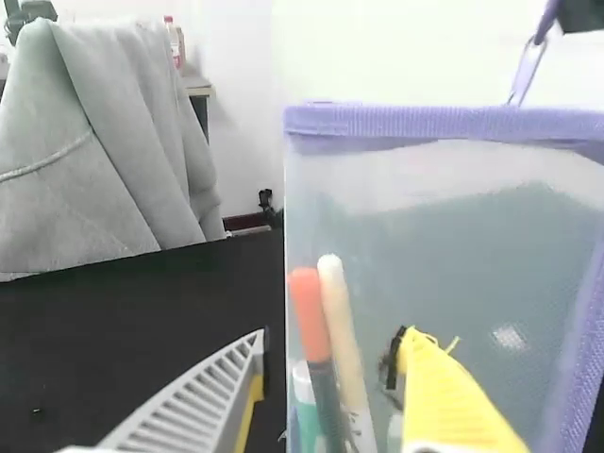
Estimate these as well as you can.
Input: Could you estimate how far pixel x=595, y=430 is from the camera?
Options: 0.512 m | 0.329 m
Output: 0.329 m
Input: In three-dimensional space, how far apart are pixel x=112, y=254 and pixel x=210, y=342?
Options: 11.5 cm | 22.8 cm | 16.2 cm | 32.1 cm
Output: 22.8 cm
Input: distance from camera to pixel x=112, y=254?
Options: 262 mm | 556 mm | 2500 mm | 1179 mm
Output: 556 mm
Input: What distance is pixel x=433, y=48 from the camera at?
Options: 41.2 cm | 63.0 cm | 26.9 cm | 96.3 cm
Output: 96.3 cm
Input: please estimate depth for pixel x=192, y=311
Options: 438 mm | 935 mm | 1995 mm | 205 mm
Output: 438 mm
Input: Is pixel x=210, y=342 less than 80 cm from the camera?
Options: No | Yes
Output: Yes
